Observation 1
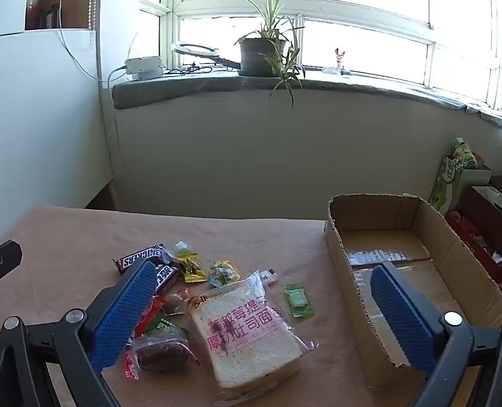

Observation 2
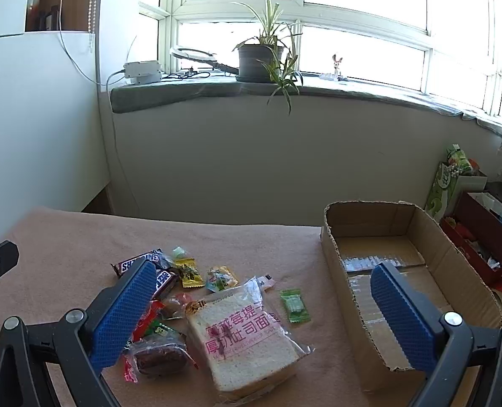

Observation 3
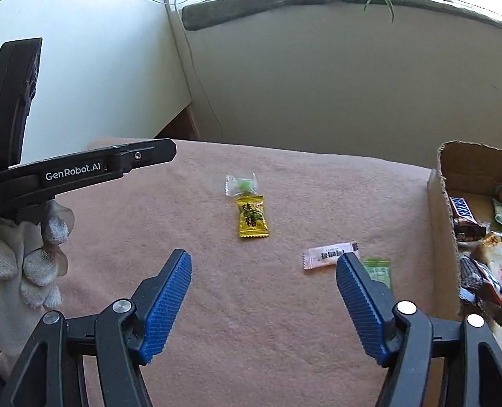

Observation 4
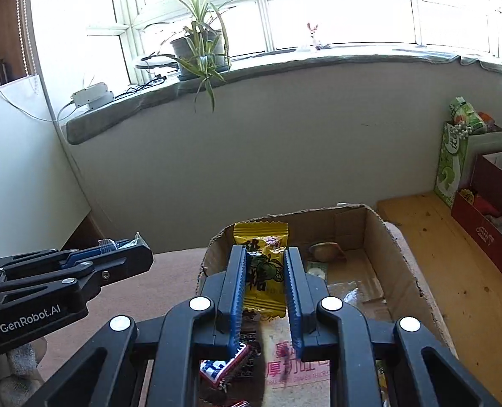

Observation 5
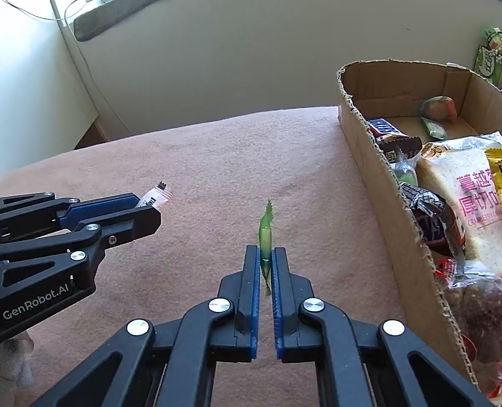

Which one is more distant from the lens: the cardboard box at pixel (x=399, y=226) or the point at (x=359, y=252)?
point at (x=359, y=252)

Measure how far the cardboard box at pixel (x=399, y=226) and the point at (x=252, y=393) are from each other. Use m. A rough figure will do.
0.12

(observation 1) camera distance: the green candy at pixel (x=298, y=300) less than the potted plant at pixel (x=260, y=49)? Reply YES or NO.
YES.

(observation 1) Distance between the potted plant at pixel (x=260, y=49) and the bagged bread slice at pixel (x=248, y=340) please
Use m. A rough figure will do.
0.70

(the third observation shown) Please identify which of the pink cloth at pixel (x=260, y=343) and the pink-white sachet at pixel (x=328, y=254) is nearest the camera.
pink cloth

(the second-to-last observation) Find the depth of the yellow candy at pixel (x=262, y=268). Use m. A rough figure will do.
0.12

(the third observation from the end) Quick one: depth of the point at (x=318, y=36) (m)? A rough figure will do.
0.52

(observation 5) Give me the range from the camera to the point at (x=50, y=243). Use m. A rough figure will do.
0.09

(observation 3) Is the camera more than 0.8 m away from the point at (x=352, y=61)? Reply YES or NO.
NO.

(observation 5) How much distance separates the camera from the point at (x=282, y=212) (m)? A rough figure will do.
0.19

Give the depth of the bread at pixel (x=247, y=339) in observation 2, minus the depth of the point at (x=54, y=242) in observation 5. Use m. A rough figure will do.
0.12

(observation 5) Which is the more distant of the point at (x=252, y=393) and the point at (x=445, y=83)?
point at (x=445, y=83)

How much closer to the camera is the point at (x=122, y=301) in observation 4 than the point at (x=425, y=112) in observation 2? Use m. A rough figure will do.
0.39

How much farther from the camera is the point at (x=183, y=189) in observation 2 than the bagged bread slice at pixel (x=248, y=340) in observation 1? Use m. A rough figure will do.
0.63

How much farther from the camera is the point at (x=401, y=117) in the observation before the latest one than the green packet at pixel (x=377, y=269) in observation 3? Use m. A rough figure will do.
0.39

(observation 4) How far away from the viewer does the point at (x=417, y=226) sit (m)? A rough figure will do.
0.61

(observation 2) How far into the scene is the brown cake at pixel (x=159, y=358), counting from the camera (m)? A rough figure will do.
0.20

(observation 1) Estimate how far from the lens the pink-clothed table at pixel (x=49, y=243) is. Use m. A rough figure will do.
0.35

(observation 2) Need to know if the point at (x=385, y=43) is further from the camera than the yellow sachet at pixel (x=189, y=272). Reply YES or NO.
YES.

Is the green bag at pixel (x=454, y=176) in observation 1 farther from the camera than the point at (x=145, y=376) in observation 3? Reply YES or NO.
YES.

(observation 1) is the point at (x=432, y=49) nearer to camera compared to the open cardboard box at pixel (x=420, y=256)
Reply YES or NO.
NO.

